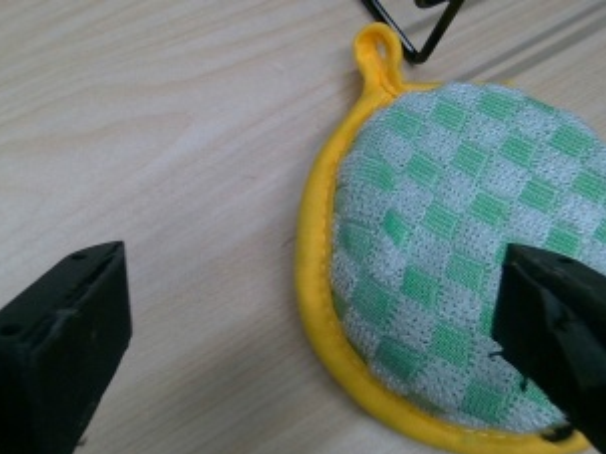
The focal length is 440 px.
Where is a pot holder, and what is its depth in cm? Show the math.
Position in the image: (460, 169)
Edges: (397, 428), (549, 107)
Apparent span = √((549 - 397)² + (428 - 107)²) = 355 px
Actual span ≈ 10.9 cm
Distance = focal length × actual span / apparent span = 440 × 10.9 / 355 = 13.5 cm
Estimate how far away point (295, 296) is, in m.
0.14
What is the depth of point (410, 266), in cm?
11.6
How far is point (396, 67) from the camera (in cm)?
15.3
